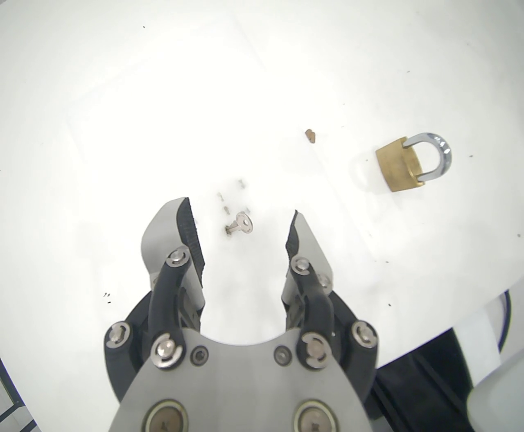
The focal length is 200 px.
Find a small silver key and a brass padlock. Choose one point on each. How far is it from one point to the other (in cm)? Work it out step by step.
Small silver key: at (242, 224), depth ≈ 18.0 cm
Brass padlock: at (401, 168), depth ≈ 16.6 cm
Difference in the image plane ≈ 14.8 cm
Depth difference = 18.0 − 16.6 = 1.4 cm
Total distance = √(difference in the image plane² + depth difference²) = √(14.8² + 1.4²) = 14.9 cm
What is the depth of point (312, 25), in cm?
19.1
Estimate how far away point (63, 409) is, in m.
0.20
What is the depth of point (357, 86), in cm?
19.1
